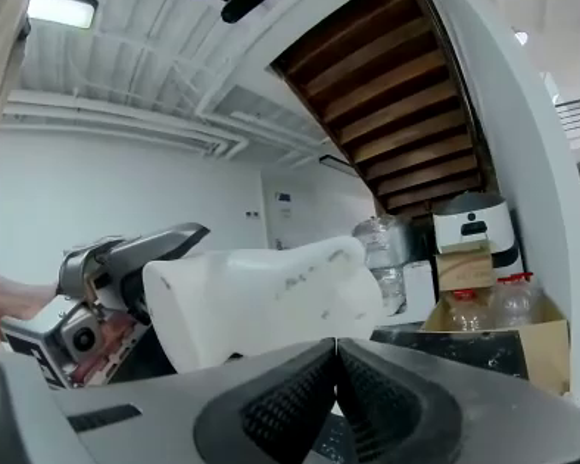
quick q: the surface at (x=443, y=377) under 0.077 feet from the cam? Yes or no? no
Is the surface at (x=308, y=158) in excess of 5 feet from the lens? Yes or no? yes
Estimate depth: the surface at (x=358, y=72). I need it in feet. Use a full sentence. The image puts the surface at (x=358, y=72) at a depth of 5.0 feet.
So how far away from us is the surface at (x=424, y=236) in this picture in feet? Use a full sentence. From the lens, the surface at (x=424, y=236) is about 6.9 feet away.
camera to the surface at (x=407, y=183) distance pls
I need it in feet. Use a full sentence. Relative to the camera, the surface at (x=407, y=183) sits at a depth of 7.5 feet.
